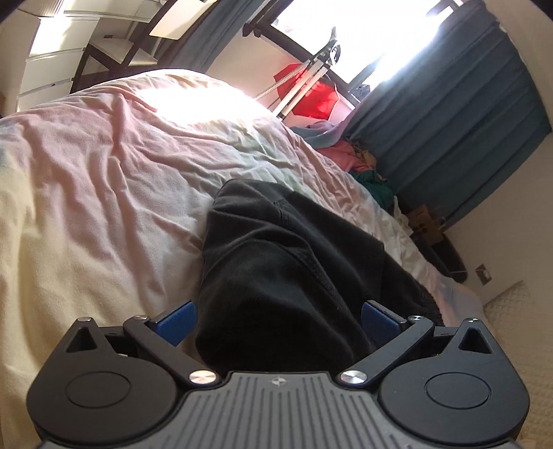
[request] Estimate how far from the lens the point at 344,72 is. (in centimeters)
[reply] Roughly 169cm.
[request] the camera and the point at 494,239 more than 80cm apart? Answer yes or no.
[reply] Yes
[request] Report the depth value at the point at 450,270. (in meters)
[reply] The camera is 1.69m from the point at 450,270.
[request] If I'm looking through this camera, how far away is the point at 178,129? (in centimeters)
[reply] Depth: 39cm.
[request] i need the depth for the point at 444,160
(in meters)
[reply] Its depth is about 1.77m.
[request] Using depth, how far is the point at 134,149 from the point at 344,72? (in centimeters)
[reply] roughly 199cm
